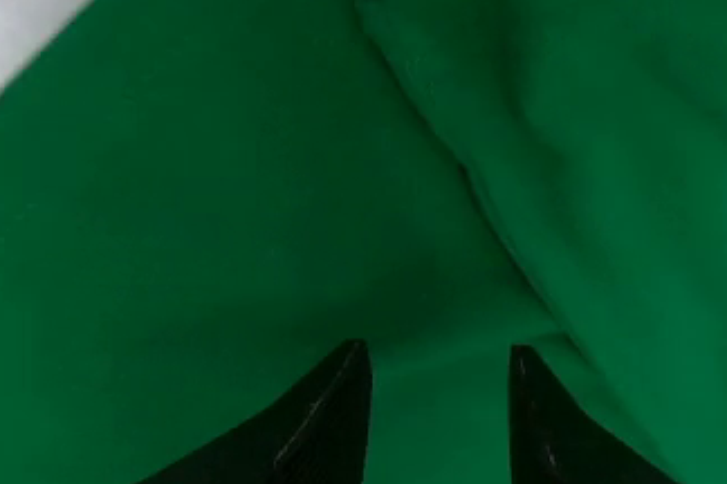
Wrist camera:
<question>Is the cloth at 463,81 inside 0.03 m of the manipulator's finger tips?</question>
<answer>No</answer>
